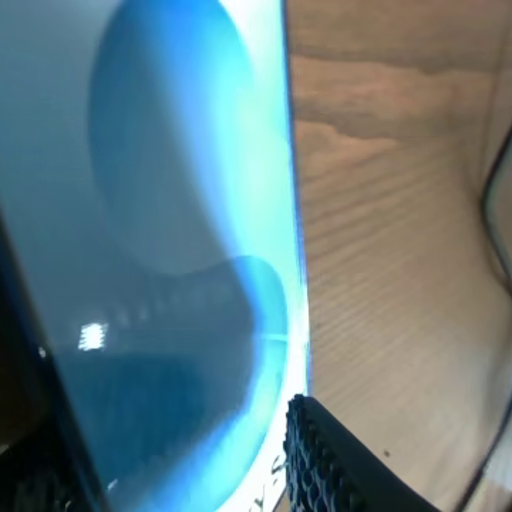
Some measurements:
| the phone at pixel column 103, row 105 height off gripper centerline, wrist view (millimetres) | up: 62 |
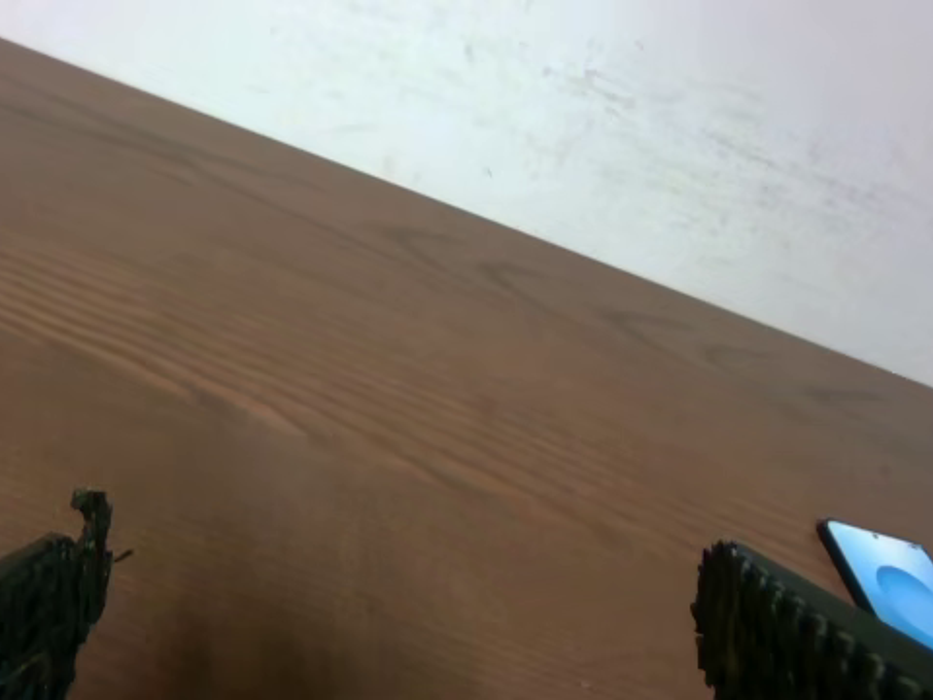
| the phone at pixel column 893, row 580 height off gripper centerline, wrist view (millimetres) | down: 207 |
